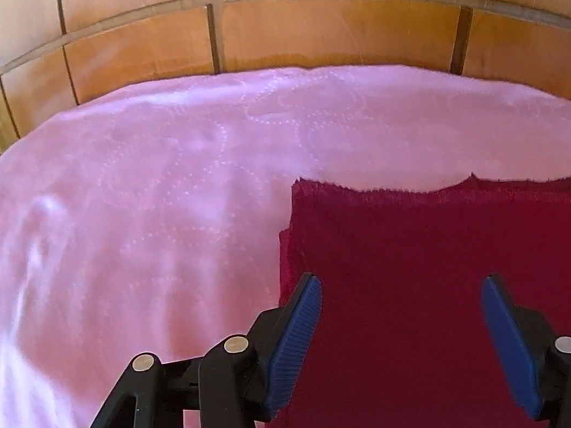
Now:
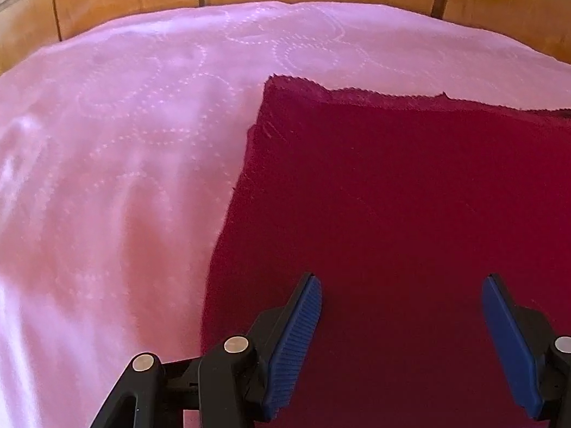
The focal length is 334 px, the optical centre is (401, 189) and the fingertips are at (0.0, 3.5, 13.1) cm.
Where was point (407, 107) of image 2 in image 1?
[437, 203]
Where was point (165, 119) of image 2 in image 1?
[194, 214]
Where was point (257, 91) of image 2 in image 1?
[285, 189]
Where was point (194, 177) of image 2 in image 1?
[231, 286]
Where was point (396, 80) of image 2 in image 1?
[423, 162]
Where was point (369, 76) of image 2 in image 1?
[396, 161]
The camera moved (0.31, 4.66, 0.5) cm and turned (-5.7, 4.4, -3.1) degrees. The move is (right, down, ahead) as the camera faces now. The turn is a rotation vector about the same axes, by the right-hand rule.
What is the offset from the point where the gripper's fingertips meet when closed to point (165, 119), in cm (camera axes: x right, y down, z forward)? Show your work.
Match in image 1: (194, 214)
Lens distortion: too large to triangulate
Depth by eye ~ 21.6 cm
Right of the camera ~ -19.1 cm
Down from the camera ~ -5.7 cm
Offset = (right, down, depth) - fingertips = (-19.1, -5.7, 21.6) - (0.0, 3.5, 13.1) = (-19.1, -9.2, 8.5) cm
Between the fingers? no
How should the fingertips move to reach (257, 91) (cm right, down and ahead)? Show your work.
Match in image 1: (285, 189)
Lens distortion: too large to triangulate
Depth by eye ~ 25.9 cm
Right of the camera ~ -12.4 cm
Down from the camera ~ -8.5 cm
Offset = (right, down, depth) - fingertips = (-12.4, -8.5, 25.9) - (0.0, 3.5, 13.1) = (-12.4, -12.0, 12.8) cm
Between the fingers? no
